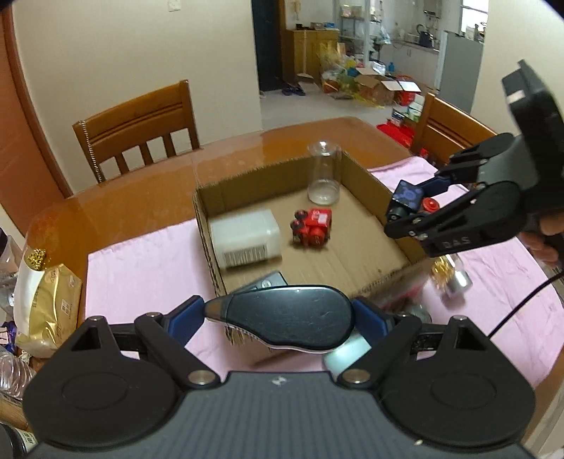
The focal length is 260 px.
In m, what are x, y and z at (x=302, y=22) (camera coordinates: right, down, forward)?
(0.335, -3.112, 2.854)

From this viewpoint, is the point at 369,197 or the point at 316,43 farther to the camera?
the point at 316,43

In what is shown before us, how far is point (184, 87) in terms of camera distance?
2.180 feet

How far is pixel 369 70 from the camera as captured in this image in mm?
2787

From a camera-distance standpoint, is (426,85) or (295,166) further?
(426,85)

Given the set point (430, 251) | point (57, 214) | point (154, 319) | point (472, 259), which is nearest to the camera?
point (154, 319)

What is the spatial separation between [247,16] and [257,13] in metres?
2.051

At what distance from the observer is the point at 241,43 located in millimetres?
1557

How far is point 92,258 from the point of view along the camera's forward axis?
36.7 cm

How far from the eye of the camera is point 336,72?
10.096 feet

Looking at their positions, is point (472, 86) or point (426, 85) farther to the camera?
point (426, 85)

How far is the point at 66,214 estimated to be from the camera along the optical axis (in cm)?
46.2

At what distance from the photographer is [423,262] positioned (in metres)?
0.251

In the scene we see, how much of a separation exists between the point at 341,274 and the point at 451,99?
222.1cm

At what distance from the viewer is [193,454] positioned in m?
0.034

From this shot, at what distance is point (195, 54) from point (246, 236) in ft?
6.089

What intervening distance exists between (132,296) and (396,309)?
344 mm

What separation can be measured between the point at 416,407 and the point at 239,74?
216.2 cm

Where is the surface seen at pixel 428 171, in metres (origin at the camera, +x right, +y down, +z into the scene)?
(0.315, -0.139, 0.480)

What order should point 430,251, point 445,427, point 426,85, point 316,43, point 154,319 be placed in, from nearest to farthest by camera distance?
point 445,427
point 154,319
point 430,251
point 316,43
point 426,85

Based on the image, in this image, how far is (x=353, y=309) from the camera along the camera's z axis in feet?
0.437

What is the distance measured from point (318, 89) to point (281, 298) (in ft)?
12.274

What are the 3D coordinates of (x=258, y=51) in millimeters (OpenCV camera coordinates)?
(-298, -2688, 3096)
